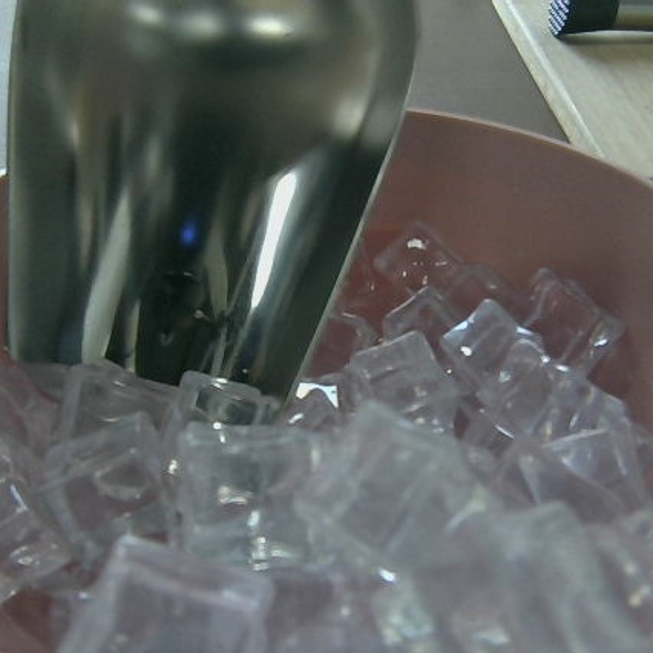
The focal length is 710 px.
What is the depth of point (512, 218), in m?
0.234
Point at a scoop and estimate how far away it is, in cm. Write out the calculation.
Position in the image: (201, 144)
Edges: (9, 197), (371, 197)
Size in the image = 371 - 9 = 362 px
Physical size ~ 9.0 cm
Distance = focal length * physical size / size in the image = 710 * 9.0 / 362 = 17.7 cm
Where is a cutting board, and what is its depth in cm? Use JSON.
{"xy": [636, 98], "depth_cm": 40.4}
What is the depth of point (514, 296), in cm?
23.3
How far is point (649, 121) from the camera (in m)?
0.385
